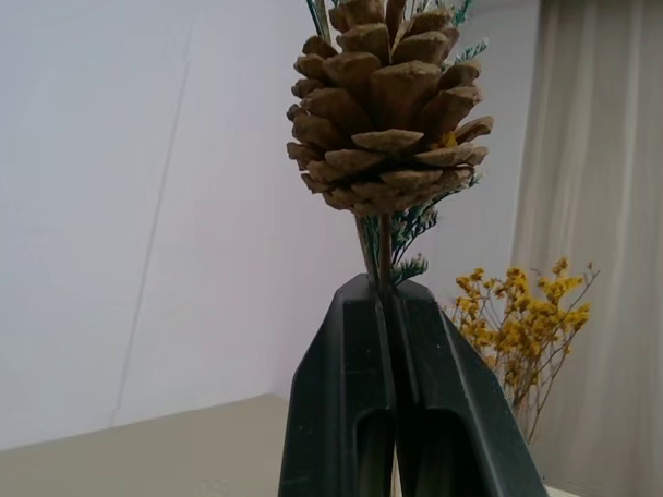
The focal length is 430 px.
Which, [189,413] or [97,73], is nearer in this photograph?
[97,73]

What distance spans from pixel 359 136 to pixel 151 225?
2.089 ft

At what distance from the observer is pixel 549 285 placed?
32.2 centimetres

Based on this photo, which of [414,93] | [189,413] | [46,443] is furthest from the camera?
[189,413]

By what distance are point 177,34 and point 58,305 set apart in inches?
17.07

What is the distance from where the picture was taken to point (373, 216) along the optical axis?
0.281 feet

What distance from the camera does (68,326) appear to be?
55.6 cm

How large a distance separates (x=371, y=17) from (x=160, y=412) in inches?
29.35

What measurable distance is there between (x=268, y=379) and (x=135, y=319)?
1.237 feet

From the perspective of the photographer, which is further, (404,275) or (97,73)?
(97,73)

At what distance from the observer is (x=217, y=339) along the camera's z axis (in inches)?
31.15

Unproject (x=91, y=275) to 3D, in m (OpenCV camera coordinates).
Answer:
(-0.325, 0.036, 0.579)

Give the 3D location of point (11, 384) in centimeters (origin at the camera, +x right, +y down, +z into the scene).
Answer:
(-37.8, 16.1, 50.2)

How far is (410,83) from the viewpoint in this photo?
3.13 inches

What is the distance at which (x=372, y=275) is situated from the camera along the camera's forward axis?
89mm

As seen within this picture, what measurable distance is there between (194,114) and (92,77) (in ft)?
0.564

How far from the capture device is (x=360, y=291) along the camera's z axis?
0.085m

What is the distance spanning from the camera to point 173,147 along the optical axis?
2.218ft

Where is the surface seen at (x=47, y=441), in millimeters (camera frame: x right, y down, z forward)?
(-366, 250, 546)

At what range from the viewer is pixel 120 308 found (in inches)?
24.36

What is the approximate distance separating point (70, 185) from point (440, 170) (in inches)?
23.08

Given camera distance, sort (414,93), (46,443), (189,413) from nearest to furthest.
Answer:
(414,93)
(46,443)
(189,413)
